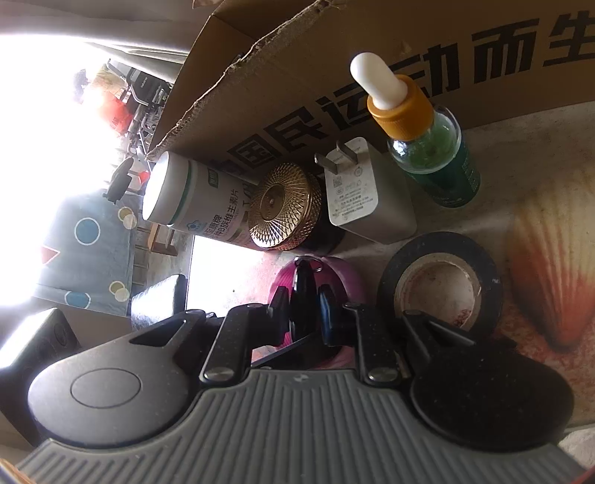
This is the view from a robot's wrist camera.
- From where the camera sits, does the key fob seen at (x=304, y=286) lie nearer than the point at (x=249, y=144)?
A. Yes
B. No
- A
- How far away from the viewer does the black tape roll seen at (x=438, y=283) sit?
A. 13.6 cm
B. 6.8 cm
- A
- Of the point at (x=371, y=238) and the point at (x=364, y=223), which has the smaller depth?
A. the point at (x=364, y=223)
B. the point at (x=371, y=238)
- A
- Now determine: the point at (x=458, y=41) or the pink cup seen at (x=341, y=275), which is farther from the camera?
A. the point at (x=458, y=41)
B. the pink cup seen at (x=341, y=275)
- B
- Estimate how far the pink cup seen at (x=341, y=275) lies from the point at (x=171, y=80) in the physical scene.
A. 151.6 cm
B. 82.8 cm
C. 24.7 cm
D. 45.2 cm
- A
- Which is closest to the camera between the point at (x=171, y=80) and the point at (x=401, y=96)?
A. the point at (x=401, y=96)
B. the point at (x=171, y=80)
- A
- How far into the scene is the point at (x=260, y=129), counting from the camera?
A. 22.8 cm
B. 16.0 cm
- B
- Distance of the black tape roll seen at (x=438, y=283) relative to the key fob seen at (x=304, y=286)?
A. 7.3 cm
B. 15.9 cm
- A
